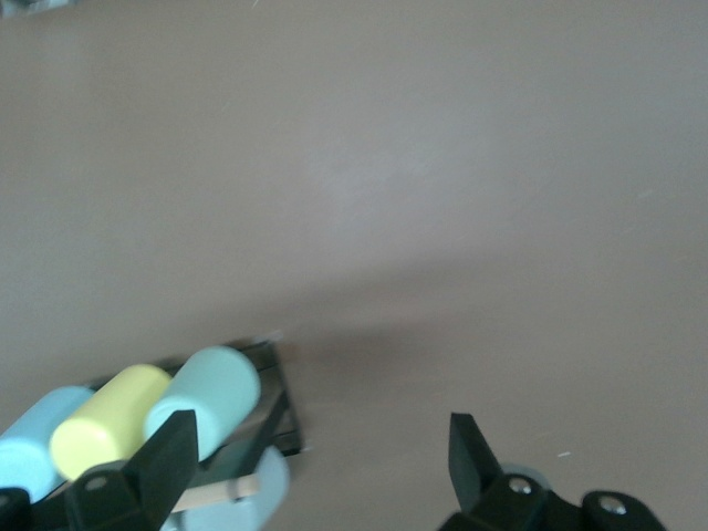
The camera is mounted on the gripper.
Is the light blue cup seen at (217, 384) located at the right of the gripper, in this picture?
Options: Yes | No
=> No
do i go right to grab the yellow cup seen at (102, 431)?
Options: Yes | No
=> No
Give the up/down error between the gripper's forward axis and the yellow cup seen at (102, 431), measured in the wrist camera view.
Options: down by 8 cm | up by 8 cm
=> down by 8 cm
Along the gripper's pointing direction, would the yellow cup seen at (102, 431) lie beyond a 10 cm advance?
Options: Yes | No
=> Yes
The light blue cup seen at (217, 384): still ahead of the fingertips after they advance 8 cm in the direction they face?
Options: No | Yes
=> Yes
